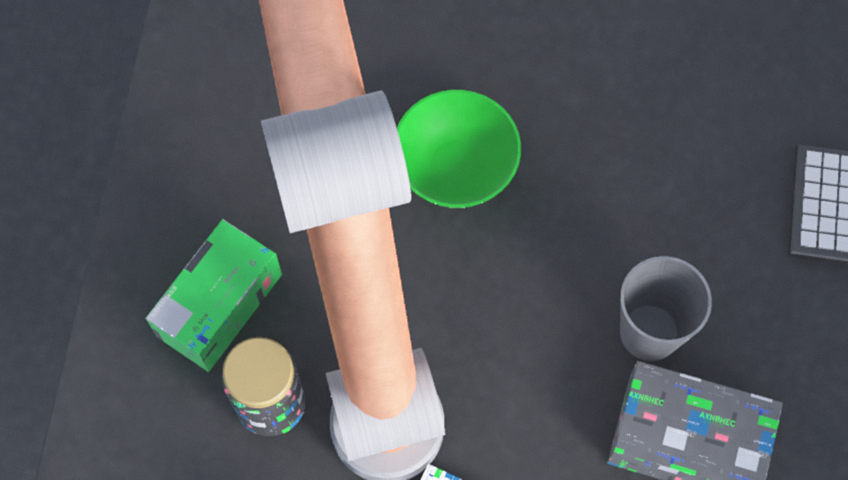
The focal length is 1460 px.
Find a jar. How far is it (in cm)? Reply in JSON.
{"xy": [264, 386], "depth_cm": 139.3}
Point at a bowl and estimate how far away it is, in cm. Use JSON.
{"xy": [458, 148], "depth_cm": 161.4}
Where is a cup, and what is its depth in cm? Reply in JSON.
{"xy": [662, 307], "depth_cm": 154.6}
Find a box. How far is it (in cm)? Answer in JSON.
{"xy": [215, 295], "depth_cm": 148.8}
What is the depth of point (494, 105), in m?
1.586
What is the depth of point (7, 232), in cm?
259.0
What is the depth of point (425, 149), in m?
1.612
